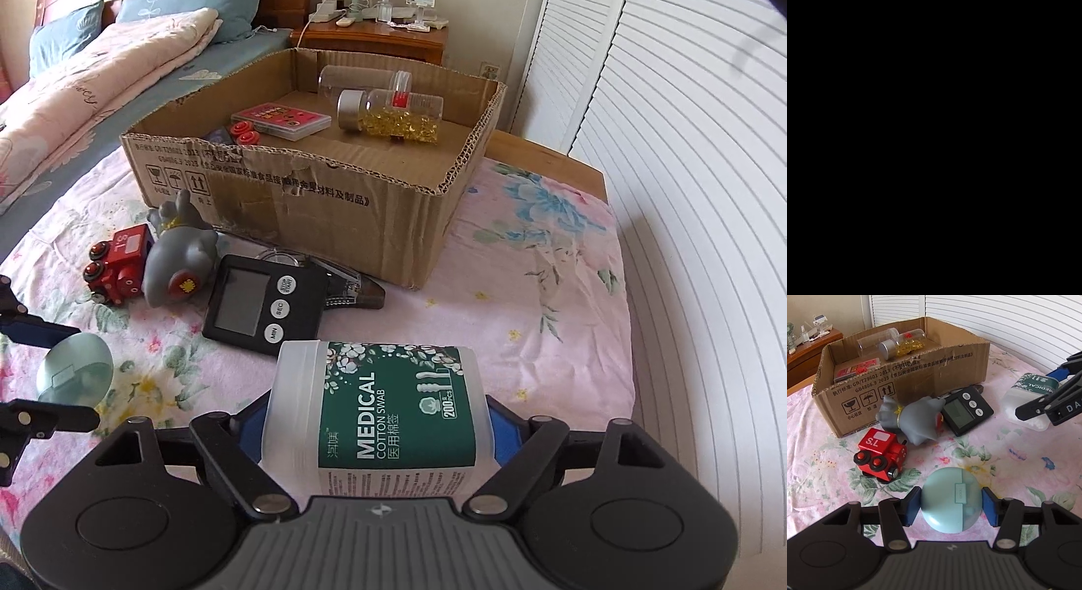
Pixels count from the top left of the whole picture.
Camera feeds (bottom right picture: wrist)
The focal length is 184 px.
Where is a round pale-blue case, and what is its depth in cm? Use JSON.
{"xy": [951, 498], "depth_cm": 13.4}
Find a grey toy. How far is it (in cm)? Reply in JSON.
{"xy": [914, 419], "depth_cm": 19.0}
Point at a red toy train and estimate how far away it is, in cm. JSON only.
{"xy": [880, 454], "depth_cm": 17.4}
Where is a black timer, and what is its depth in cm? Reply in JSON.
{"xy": [966, 410], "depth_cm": 23.4}
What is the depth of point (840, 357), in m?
0.322
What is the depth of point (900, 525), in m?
0.074
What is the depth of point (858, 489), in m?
0.177
